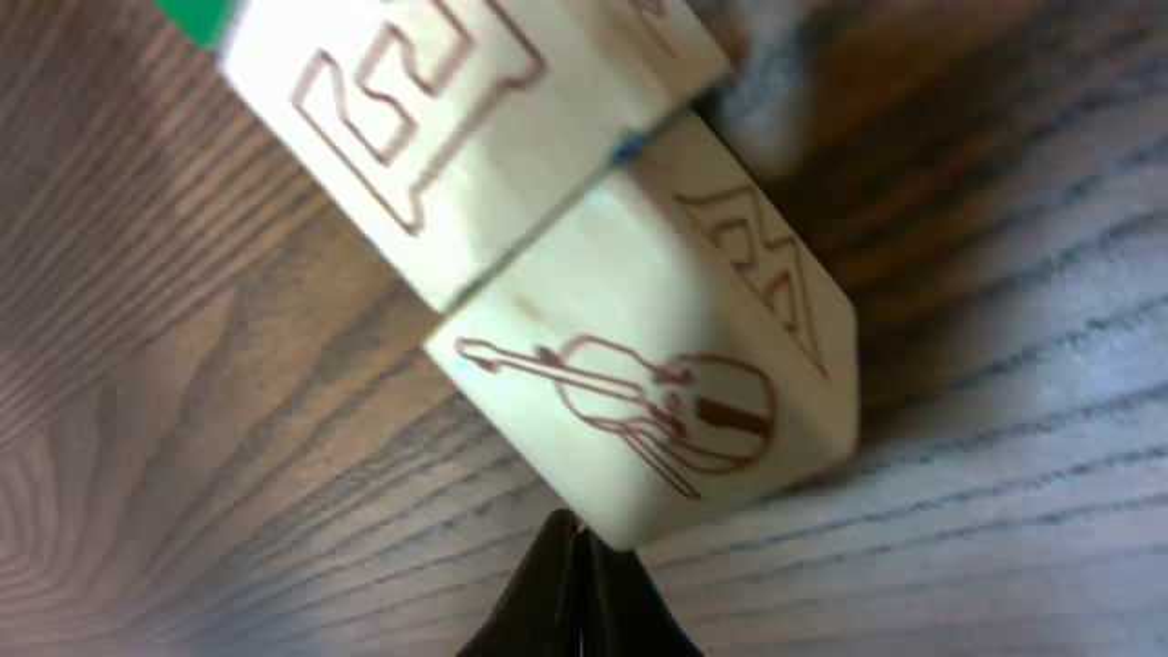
For the violin block located at (646, 353), is its width over 7.7 cm?
(A) Yes
(B) No
Answer: B
what is distance of the violin block located at (646, 353) to the camera
(A) 2.8 cm
(B) 5.2 cm
Answer: B
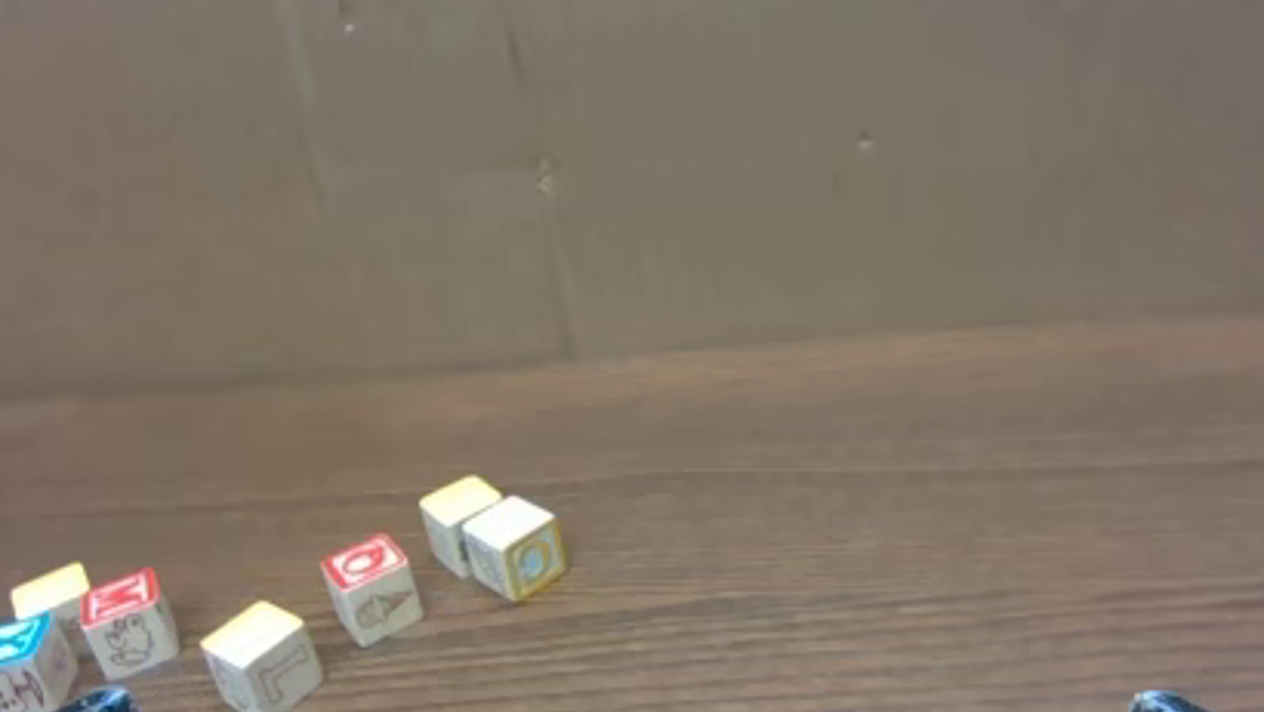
what is distance of the block located at (260, 658) to the camera
(A) 156.9 cm
(B) 37.6 cm
(C) 76.8 cm
(D) 18.4 cm
Answer: B
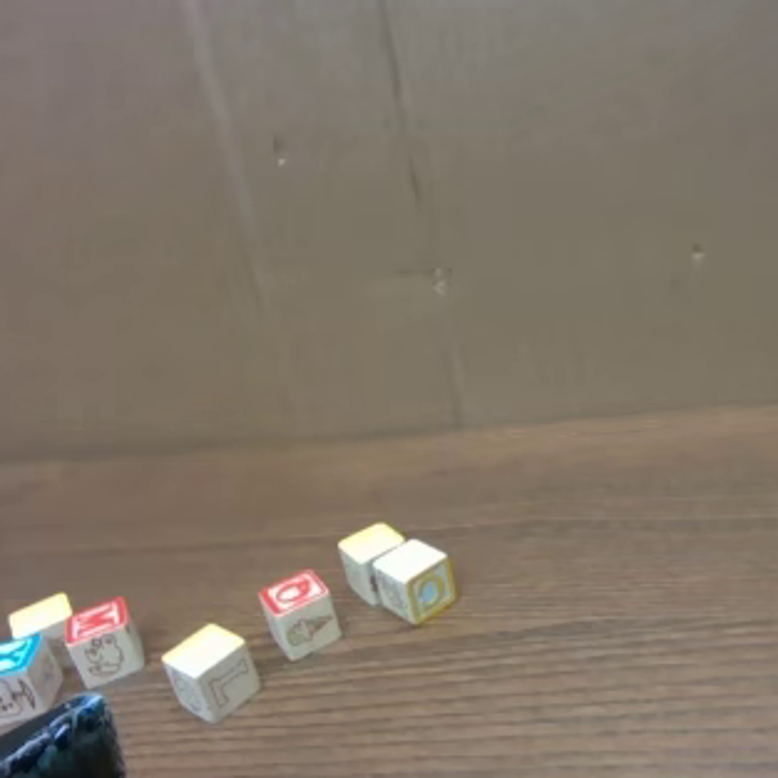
what is distance of the block located at (210, 669) to the camera
(A) 18.7 cm
(B) 37.6 cm
Answer: B
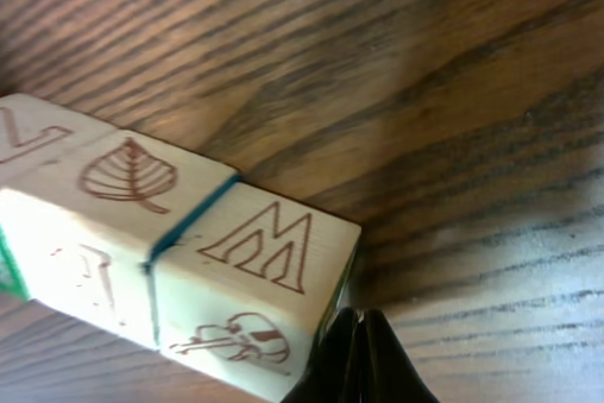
what is distance of the brown leaf to the camera
(A) 2.1 cm
(B) 4.1 cm
(C) 15.1 cm
(D) 7.9 cm
Answer: D
